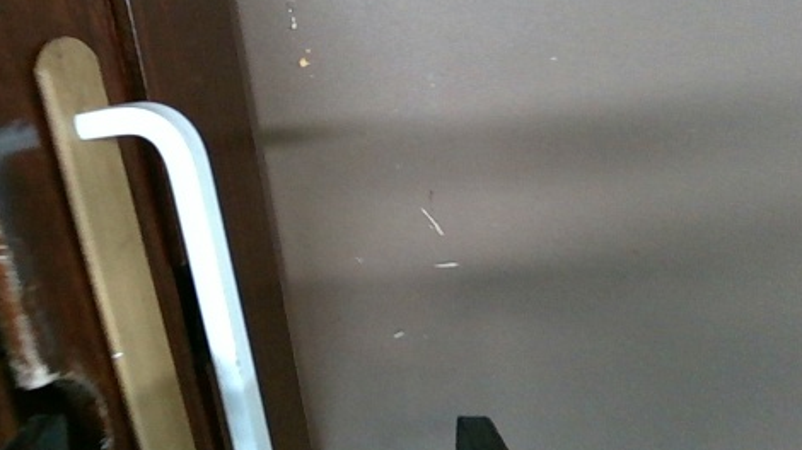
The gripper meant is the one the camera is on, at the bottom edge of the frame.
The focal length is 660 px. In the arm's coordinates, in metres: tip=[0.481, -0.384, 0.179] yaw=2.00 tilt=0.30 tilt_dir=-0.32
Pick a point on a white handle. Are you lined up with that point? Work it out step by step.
White handle: pixel (156, 123)
Going straight down, the gripper lands at: (356, 198)
Error right in the picture ≈ -0.034 m
Error up in the picture ≈ 0.072 m
Picture right, in the arm's axes = (cos(yaw), sin(yaw)) = (cos(2.00), sin(2.00)) = (-0.416, 0.909)
Picture up, in the arm's axes = (-sin(yaw), cos(yaw)) = (-0.909, -0.416)
Move = error right × picture right + error up × picture up = -0.034 × (-0.416, 0.909) + 0.072 × (-0.909, -0.416) = (-0.051, -0.061) m
Target = tip + move = (0.481, -0.384) + (-0.051, -0.061) = (0.430, -0.445) m
Distance to move = √((-0.051)² + (-0.061)²) = 0.080 m
Lined up (within 0.02 m)? 0.080 ≥ 0.02, so no
